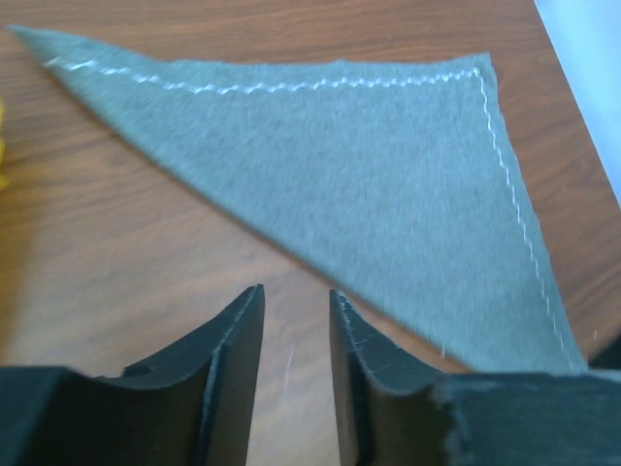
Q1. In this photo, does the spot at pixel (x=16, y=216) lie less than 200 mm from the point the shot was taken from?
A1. No.

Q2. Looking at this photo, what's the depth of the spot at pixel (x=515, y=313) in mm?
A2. 413 mm.

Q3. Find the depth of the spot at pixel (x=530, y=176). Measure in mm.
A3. 468 mm.

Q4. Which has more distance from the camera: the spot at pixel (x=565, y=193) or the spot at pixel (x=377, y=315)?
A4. The spot at pixel (x=565, y=193).

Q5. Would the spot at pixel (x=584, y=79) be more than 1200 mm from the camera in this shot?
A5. No.

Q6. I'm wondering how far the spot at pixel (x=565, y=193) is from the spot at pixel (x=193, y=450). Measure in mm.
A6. 554 mm.

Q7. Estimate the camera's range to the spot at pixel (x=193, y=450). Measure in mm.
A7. 60 mm.

